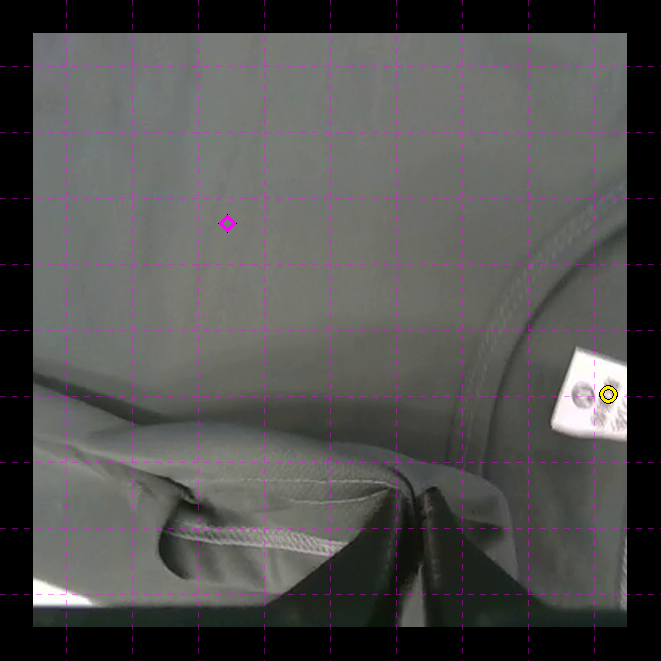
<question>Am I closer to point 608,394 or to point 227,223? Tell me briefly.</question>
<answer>My pick is point 608,394.</answer>
